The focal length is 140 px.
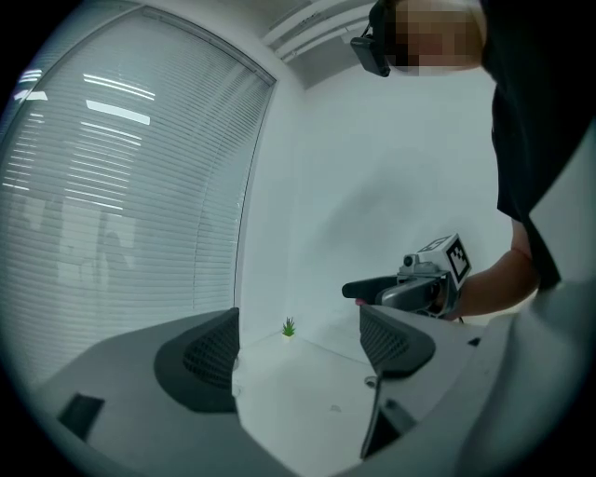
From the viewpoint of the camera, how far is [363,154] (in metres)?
0.56

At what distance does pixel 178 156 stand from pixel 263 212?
1.304 feet

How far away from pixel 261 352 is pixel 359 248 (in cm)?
60.1

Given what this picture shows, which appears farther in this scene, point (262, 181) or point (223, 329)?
point (262, 181)

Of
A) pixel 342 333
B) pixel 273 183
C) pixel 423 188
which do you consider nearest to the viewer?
pixel 423 188

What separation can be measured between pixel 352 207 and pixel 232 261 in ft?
1.80

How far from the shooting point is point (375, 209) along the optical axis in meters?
0.52

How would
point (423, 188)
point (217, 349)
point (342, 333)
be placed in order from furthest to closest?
point (342, 333), point (423, 188), point (217, 349)

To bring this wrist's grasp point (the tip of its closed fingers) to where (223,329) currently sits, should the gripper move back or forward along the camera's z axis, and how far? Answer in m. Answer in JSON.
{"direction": "back", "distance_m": 0.046}

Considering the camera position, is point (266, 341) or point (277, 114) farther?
point (277, 114)

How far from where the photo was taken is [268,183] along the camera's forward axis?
2.084ft

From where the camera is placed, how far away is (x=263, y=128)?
1.998ft

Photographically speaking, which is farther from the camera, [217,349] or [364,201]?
[364,201]

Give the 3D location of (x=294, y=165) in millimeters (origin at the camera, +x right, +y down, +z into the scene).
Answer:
(-13, -429, 780)

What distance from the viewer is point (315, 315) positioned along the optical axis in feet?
2.08

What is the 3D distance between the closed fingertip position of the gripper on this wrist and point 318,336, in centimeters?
66.1

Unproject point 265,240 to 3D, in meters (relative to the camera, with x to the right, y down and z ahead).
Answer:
(-0.139, 0.015, 0.621)

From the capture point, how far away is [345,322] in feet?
1.75

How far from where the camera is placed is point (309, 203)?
28.44 inches

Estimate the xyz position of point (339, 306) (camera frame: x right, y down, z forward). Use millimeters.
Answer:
(187, 306, 565)

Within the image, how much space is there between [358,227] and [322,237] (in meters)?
0.18

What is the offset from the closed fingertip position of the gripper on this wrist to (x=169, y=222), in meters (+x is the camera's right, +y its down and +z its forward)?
(-0.405, -0.101, 0.236)

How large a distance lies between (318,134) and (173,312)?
1.10 m

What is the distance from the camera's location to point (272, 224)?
0.65 meters

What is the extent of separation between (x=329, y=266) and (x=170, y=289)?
61.7 cm

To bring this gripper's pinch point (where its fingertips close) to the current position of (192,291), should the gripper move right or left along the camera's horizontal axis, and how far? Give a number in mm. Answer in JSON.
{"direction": "left", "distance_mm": 363}

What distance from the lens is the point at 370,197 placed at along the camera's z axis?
0.53m
